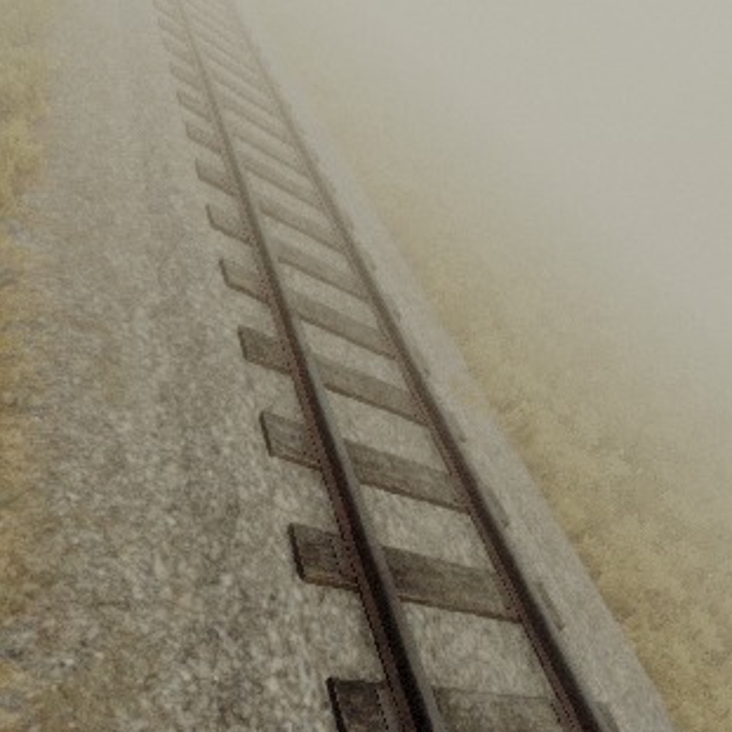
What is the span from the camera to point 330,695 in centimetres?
389

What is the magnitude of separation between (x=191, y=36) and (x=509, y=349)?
725cm

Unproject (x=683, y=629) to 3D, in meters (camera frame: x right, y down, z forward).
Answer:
(3.42, 2.84, 7.74)

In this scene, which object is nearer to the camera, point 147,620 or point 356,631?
point 147,620

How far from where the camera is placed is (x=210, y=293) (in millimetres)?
6607

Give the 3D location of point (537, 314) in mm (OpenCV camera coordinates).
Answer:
(3582, -1042, 15437)

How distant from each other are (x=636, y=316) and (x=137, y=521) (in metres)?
22.1

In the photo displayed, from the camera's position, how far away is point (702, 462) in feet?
45.0

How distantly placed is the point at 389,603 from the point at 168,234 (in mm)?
4278

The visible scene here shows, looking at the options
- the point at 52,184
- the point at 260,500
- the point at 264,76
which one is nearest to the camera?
the point at 260,500

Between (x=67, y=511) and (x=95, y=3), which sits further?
(x=95, y=3)

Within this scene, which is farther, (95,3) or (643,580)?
(95,3)

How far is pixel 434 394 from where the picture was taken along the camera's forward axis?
7.27 meters

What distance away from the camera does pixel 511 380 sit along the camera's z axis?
35.7 feet

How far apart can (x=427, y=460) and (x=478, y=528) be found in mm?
834

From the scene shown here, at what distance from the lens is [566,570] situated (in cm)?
700

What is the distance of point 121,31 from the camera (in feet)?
37.7

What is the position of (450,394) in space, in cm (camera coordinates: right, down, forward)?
(96, 33, 829)

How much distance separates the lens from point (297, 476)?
528 cm

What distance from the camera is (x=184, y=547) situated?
14.2 feet

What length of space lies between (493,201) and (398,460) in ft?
56.9

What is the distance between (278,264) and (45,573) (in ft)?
13.8

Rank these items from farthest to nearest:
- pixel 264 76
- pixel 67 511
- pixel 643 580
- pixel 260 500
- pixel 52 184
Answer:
pixel 264 76 > pixel 643 580 > pixel 52 184 > pixel 260 500 > pixel 67 511
